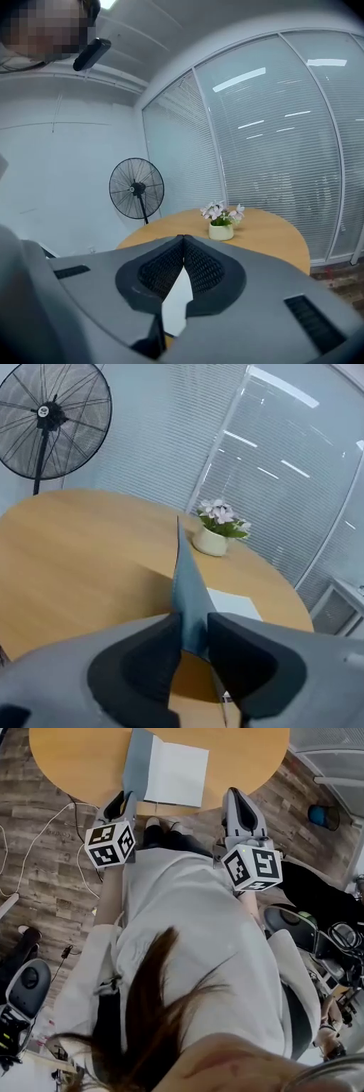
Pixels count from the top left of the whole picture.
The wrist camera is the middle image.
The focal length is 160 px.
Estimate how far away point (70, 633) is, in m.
0.138
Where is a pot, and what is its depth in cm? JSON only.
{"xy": [214, 539], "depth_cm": 52.4}
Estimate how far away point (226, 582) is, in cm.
41.3
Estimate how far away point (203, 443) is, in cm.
96.6
